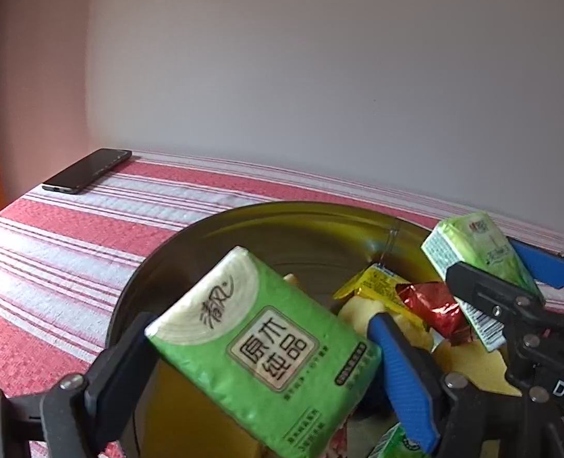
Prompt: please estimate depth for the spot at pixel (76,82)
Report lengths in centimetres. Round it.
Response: around 47 cm

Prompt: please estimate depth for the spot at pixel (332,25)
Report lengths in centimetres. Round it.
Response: around 40 cm

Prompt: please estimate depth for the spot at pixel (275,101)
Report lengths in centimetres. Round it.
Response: around 47 cm

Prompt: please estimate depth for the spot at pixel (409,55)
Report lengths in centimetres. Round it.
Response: around 41 cm

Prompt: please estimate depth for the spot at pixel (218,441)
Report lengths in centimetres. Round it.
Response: around 11 cm

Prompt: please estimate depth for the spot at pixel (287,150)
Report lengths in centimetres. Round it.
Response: around 51 cm

